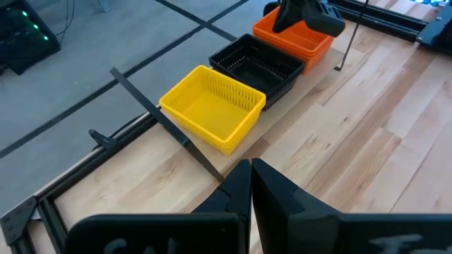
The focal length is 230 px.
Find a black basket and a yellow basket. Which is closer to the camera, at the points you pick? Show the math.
Black basket: pixel (250, 60), depth ≈ 51.1 cm
Yellow basket: pixel (214, 105), depth ≈ 45.9 cm
Compare the depths: 45.9 < 51.1
Answer: yellow basket
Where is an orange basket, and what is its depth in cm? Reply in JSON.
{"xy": [300, 39], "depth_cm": 52.6}
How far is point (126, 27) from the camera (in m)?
2.373
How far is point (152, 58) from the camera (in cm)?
203.5
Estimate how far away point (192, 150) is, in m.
0.454
